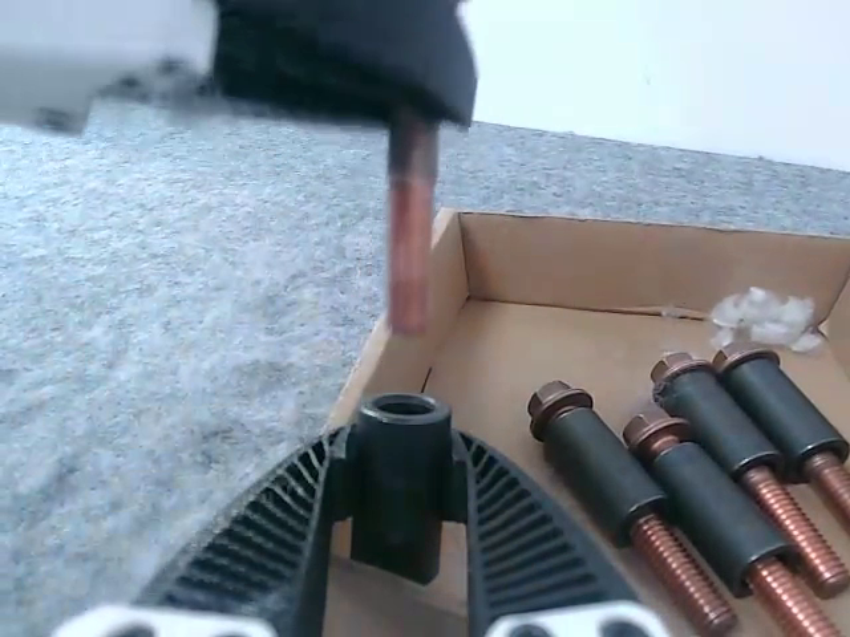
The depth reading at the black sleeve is 0.115 m.
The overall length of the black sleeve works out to 0.037 m.
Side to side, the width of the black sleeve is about 0.020 m.
